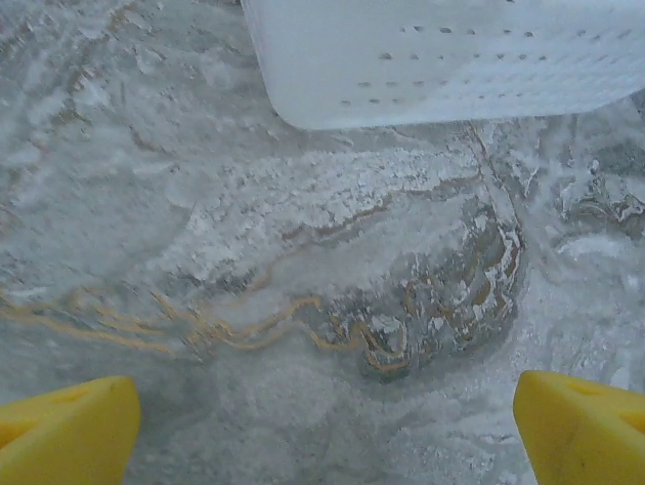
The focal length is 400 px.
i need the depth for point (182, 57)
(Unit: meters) About 0.174 meters from the camera.
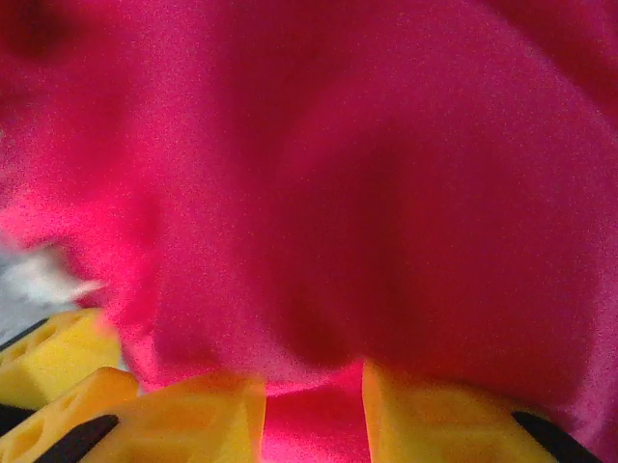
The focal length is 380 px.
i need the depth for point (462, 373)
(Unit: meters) About 0.079 meters from the camera.
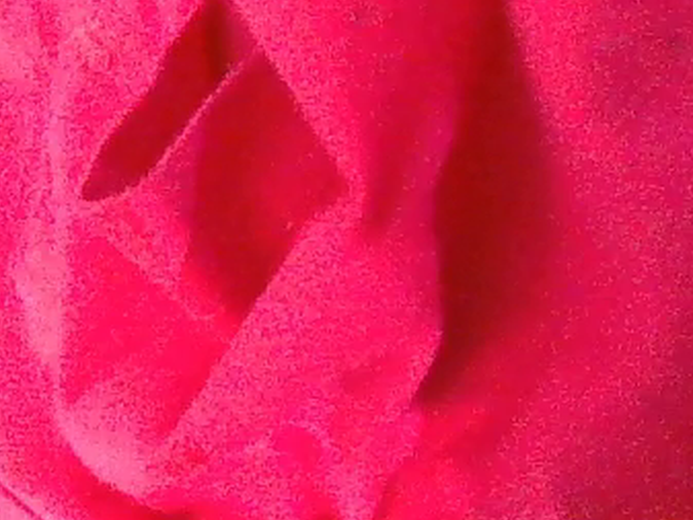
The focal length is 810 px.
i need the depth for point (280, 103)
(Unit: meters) About 0.119 meters from the camera.
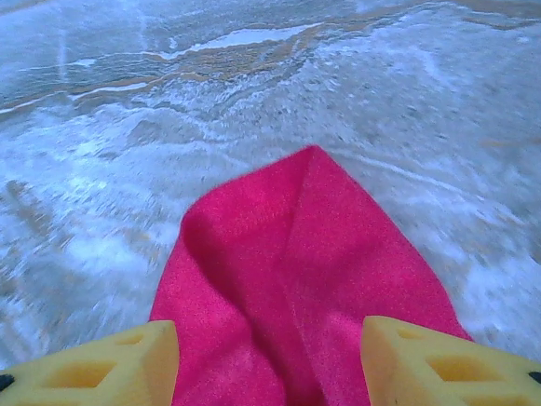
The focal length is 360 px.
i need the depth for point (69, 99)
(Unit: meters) About 0.164 meters from the camera.
